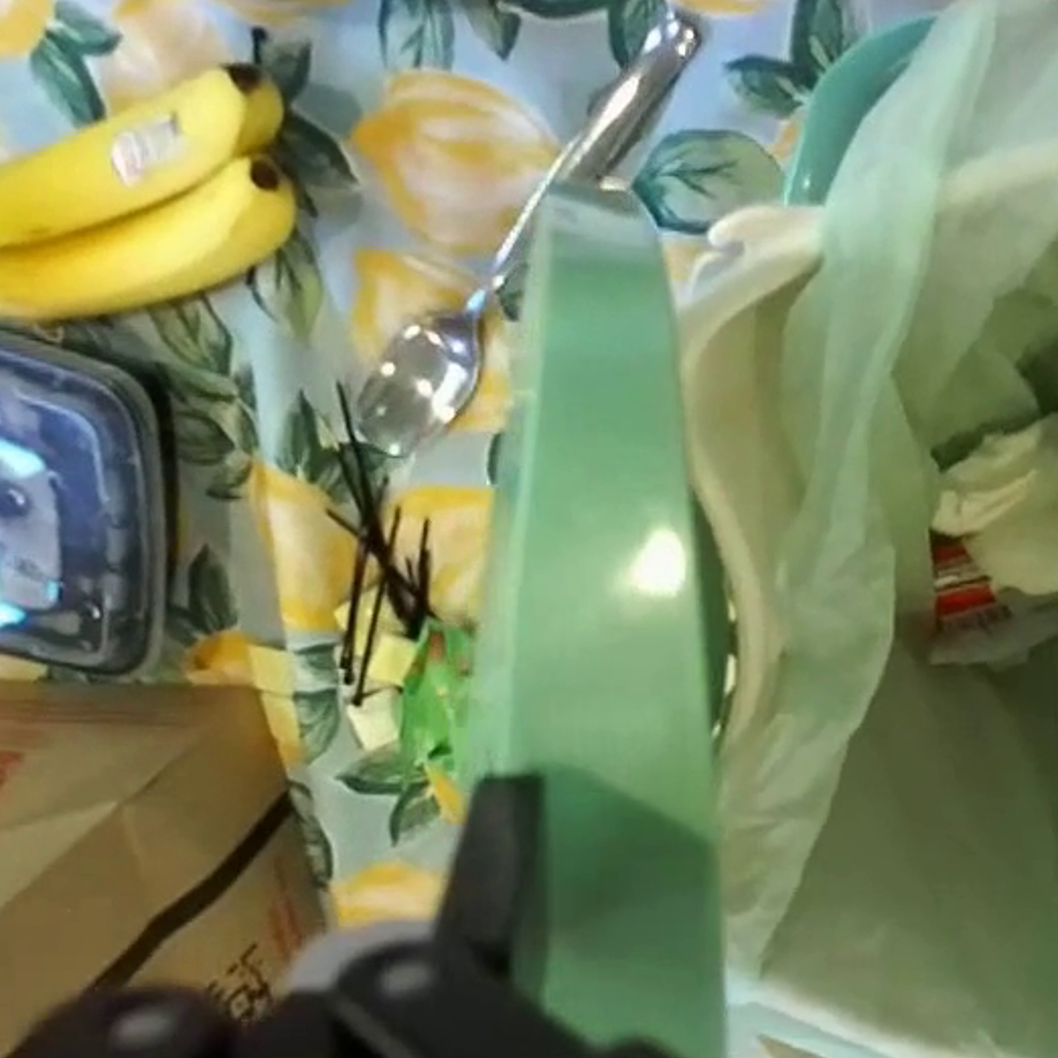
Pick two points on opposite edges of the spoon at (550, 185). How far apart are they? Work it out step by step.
Physical size ≈ 20.1 cm
Endpoints: (378, 448), (661, 18)
Size in pixels = sqrt((661 - 378)^2 + (448 - 18)^2) = 515 px
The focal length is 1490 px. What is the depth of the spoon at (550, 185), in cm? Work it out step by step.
Depth = focal length * physical size / size in pixels = 1490 * 20.1 / 515 = 58.2 cm
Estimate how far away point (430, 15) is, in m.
0.537
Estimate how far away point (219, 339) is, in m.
0.614
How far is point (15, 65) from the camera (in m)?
0.590
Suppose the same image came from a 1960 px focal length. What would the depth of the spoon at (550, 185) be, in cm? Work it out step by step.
Depth = focal length * physical size / size in pixels = 1960 * 20.1 / 515 = 76.5 cm
